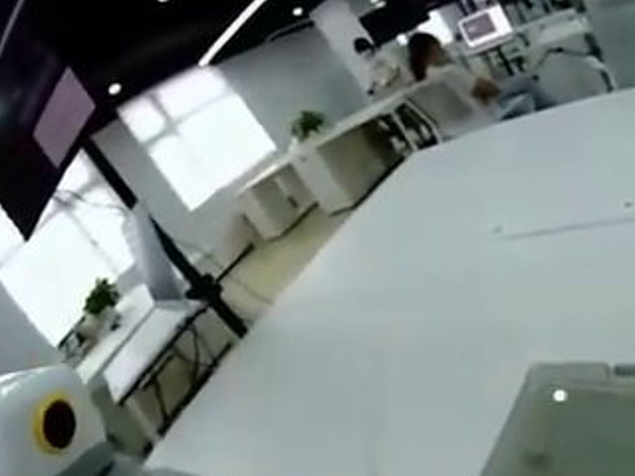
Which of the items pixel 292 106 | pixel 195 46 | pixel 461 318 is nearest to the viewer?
pixel 461 318

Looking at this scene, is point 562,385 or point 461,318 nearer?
point 562,385

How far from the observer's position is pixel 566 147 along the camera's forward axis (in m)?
0.677

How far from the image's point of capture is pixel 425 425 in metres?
0.345

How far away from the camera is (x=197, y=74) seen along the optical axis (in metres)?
5.520

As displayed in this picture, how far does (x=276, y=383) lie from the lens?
1.914ft

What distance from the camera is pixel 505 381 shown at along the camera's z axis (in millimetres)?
329

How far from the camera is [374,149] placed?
4.369 m

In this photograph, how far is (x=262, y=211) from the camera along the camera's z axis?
491.4cm

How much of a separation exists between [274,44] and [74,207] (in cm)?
378.7

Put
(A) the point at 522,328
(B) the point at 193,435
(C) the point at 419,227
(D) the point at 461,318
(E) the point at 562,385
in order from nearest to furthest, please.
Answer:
(E) the point at 562,385
(A) the point at 522,328
(D) the point at 461,318
(B) the point at 193,435
(C) the point at 419,227

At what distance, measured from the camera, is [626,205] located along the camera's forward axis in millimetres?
424

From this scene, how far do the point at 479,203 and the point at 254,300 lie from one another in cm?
307.1

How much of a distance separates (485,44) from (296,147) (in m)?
2.476

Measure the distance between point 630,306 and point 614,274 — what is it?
0.055m

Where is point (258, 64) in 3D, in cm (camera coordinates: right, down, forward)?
(-93.5, -266.6, 599.9)

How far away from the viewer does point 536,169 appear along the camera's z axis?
0.664 meters

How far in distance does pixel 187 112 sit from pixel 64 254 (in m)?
2.414

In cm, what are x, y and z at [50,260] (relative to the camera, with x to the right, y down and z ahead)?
(-309.6, 9.2, 417.2)

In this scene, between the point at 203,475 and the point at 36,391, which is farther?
the point at 203,475

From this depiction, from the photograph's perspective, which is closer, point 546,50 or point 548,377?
point 548,377

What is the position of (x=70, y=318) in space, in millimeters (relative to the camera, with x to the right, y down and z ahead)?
(-2843, 751, 4149)

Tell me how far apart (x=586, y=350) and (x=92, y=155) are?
102.0 centimetres
